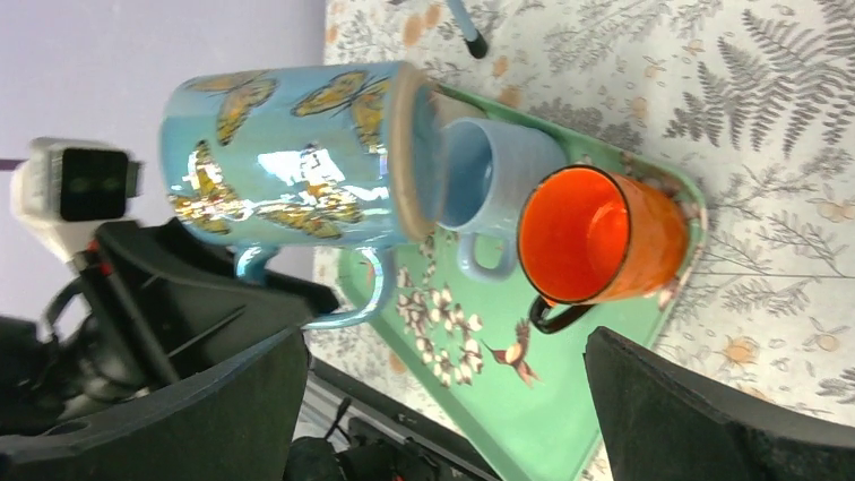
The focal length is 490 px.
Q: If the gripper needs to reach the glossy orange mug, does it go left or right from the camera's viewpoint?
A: right
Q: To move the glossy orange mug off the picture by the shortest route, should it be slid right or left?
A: right
